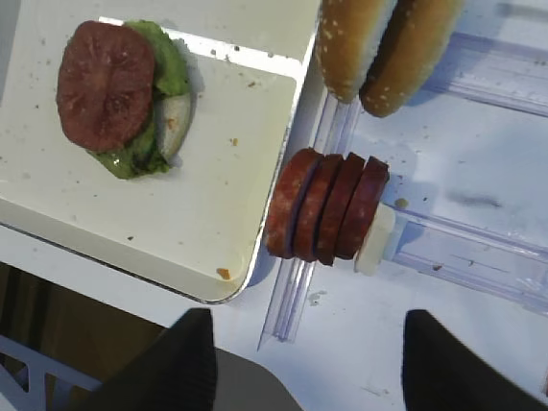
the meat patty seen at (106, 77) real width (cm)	6.2
